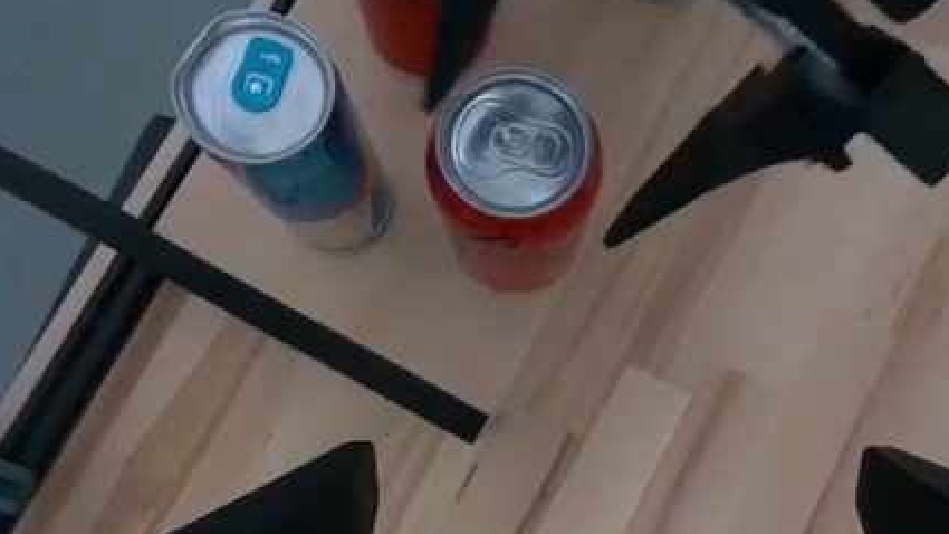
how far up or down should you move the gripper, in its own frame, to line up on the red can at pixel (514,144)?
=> Move the gripper 1.6 in up.
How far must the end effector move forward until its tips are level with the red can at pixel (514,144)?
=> 6.5 in in the pointing direction.
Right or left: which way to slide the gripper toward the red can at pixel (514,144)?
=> Hmm, left.
